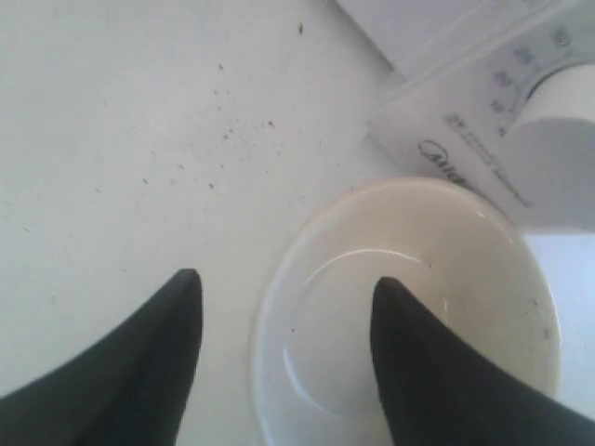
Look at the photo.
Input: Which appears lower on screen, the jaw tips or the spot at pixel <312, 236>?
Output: the jaw tips
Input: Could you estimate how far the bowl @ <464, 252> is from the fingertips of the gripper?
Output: 10.4 cm
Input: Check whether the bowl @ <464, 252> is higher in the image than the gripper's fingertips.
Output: yes
